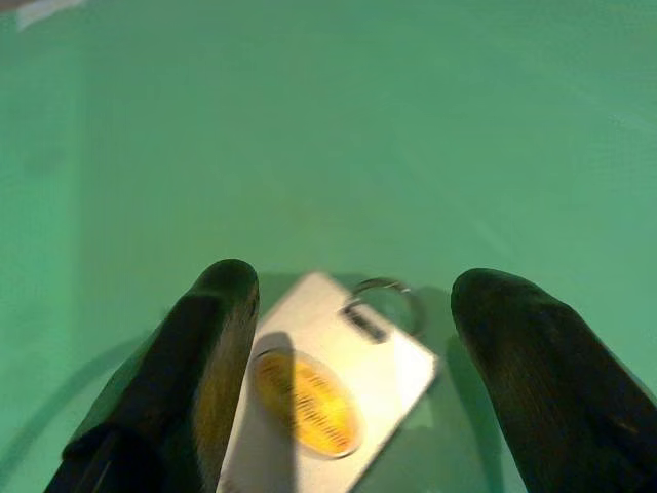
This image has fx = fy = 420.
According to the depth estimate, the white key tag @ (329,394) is 5 in from the camera.
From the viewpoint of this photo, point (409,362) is 5 in away.
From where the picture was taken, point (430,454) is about 5 in away.
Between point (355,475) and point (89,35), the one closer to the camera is point (355,475).
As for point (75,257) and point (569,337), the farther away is point (75,257).
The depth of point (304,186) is 7 in.
